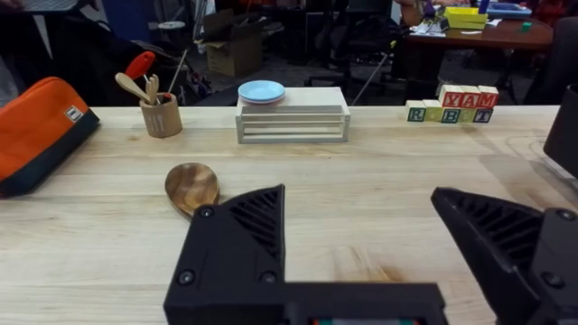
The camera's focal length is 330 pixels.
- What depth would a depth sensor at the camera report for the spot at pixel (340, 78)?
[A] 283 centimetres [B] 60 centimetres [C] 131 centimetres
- A
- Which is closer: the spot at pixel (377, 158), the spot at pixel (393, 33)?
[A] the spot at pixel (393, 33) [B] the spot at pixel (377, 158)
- B
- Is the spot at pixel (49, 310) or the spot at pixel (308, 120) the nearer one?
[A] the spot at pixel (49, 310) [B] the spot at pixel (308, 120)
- A
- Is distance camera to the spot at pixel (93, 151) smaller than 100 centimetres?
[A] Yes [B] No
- A
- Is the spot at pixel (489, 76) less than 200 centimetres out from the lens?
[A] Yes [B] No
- B
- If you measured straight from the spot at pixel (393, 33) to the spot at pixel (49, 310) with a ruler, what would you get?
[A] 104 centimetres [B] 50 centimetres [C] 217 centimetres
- C
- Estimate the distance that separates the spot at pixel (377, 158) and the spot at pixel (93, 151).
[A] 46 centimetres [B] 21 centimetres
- A
